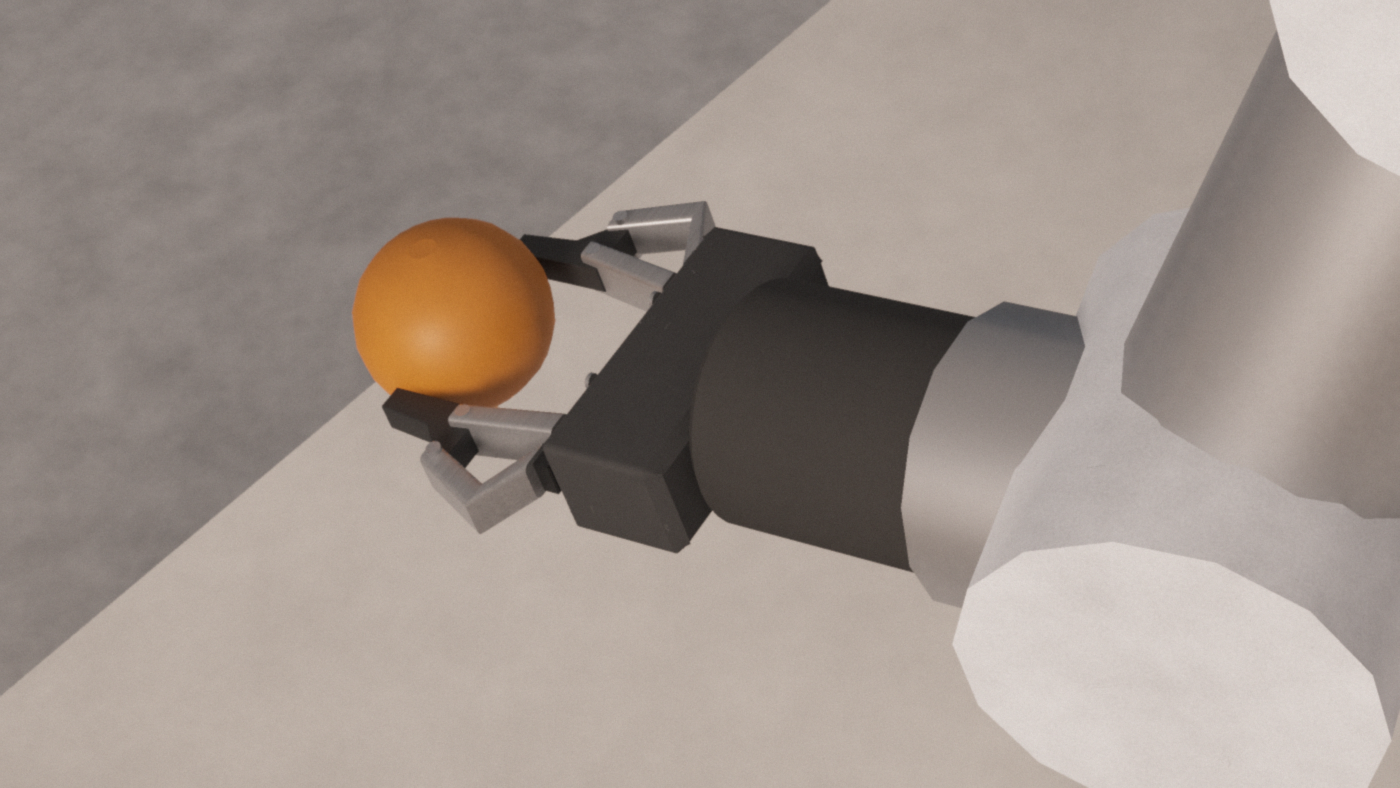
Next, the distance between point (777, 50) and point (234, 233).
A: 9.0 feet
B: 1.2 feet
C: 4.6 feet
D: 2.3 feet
C
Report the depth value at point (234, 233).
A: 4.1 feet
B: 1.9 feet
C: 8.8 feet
C
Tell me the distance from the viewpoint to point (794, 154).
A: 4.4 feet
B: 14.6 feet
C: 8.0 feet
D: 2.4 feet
A
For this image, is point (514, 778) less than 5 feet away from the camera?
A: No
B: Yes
B
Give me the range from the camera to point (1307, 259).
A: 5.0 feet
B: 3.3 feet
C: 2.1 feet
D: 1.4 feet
C
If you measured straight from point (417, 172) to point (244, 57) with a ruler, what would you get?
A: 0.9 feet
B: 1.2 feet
A
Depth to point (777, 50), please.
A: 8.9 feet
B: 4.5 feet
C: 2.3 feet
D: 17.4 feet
B
